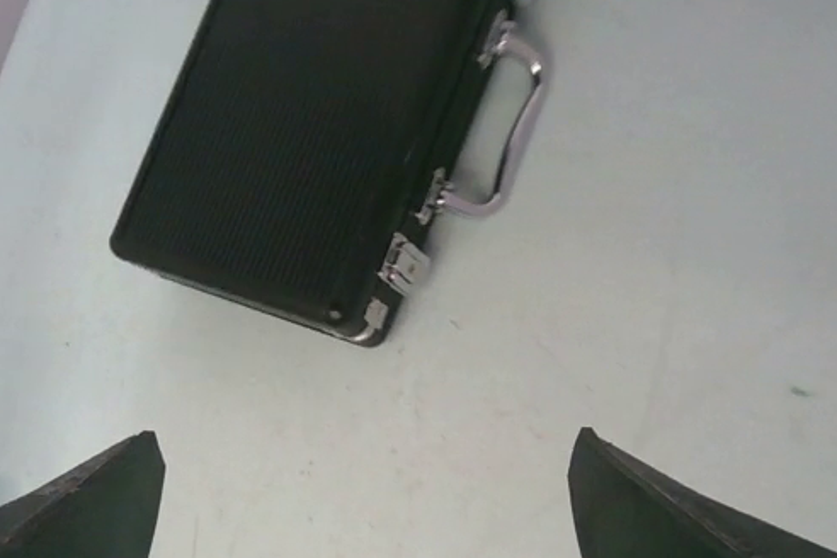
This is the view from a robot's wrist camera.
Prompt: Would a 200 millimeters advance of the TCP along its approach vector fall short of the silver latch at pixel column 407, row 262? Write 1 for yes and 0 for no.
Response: 1

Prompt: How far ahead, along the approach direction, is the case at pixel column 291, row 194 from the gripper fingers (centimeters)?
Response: 28.2 centimeters

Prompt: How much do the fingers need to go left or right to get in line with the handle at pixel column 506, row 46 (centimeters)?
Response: right by 8.8 centimeters

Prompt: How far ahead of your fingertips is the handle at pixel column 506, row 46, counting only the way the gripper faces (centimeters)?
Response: 36.6 centimeters

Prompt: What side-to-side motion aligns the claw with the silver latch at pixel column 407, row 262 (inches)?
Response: right by 1.0 inches

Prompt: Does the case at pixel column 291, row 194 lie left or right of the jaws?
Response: left

